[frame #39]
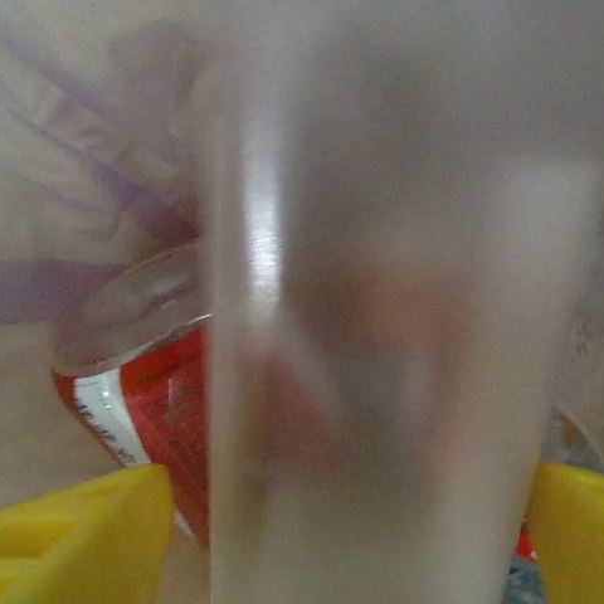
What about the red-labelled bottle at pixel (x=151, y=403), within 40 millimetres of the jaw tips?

nope

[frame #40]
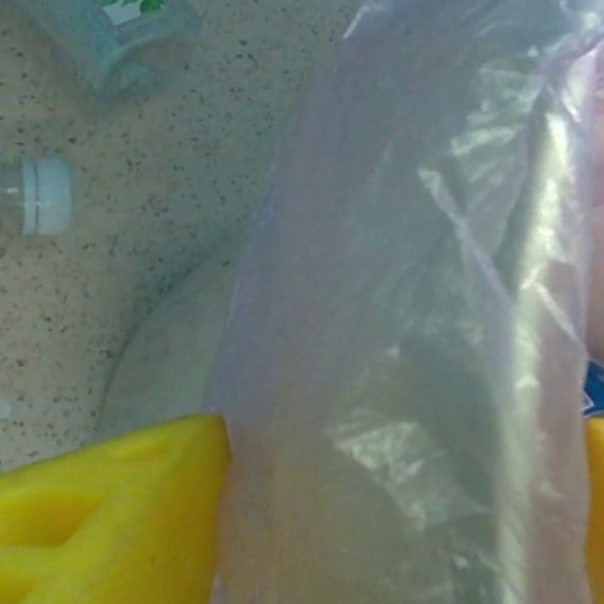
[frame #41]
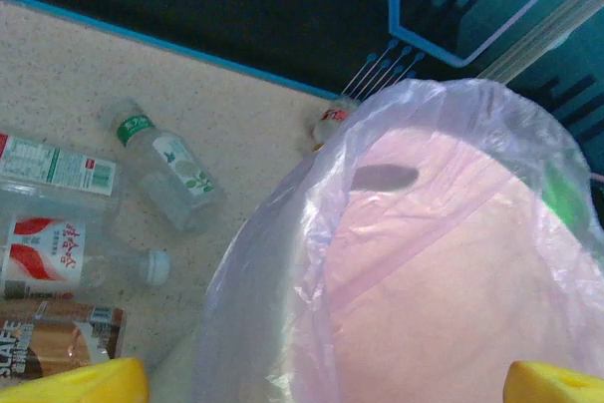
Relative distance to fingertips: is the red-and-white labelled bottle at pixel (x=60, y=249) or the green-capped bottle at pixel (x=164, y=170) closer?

Comparing distances from the fingertips to the red-and-white labelled bottle at pixel (x=60, y=249) and to the green-capped bottle at pixel (x=164, y=170), the shorter one belongs to the red-and-white labelled bottle.

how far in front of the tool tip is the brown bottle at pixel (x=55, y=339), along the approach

For the fingertips to be even with the brown bottle at pixel (x=55, y=339), the arm must advance 139 millimetres.

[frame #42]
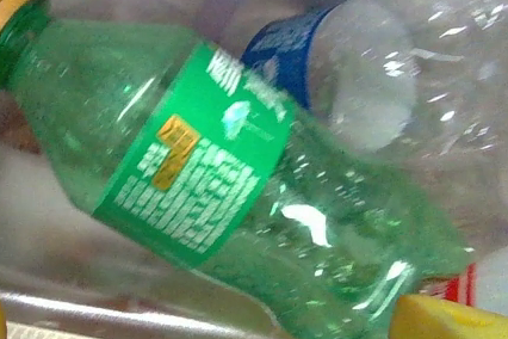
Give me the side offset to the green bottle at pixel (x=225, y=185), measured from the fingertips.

Measured sideways from the fingers, the position of the green bottle at pixel (x=225, y=185) is 7 millimetres to the right.

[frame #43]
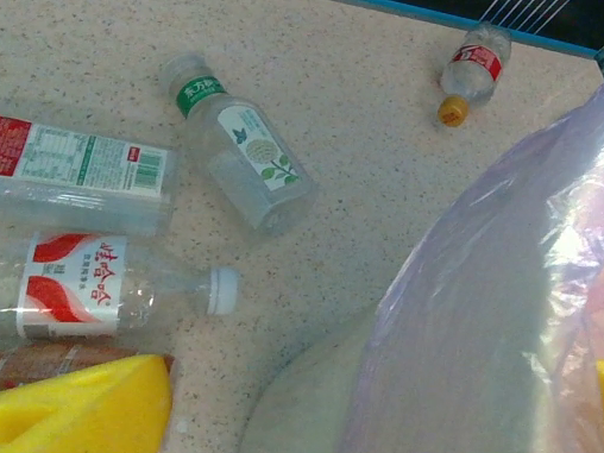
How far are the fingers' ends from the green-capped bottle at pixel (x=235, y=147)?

From the fingertips, the distance to the green-capped bottle at pixel (x=235, y=147) comes to 274 millimetres.

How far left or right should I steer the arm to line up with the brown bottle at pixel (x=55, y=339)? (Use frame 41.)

The side-to-side move that centers the gripper on the brown bottle at pixel (x=55, y=339) is 190 millimetres to the left.

